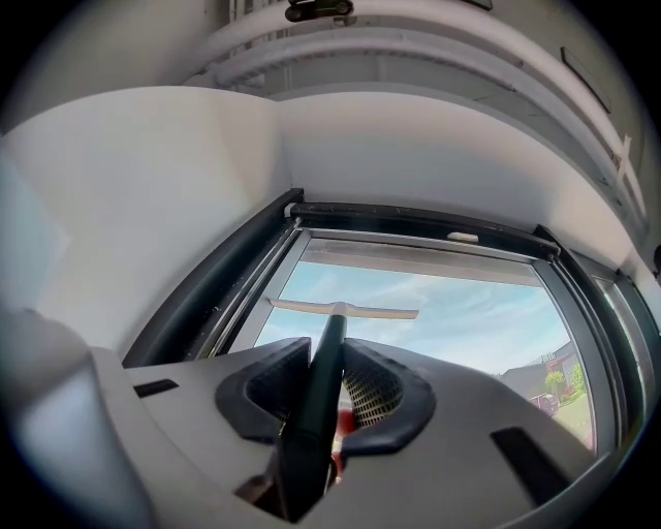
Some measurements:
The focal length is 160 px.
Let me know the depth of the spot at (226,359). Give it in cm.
approximately 6.3 cm

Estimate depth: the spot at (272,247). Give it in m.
approximately 0.283 m

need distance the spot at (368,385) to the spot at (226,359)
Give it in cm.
approximately 7.9 cm

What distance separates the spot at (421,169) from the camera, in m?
approximately 0.343 m

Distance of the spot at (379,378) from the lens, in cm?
approximately 6.8 cm

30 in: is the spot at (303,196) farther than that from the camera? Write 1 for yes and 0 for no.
0

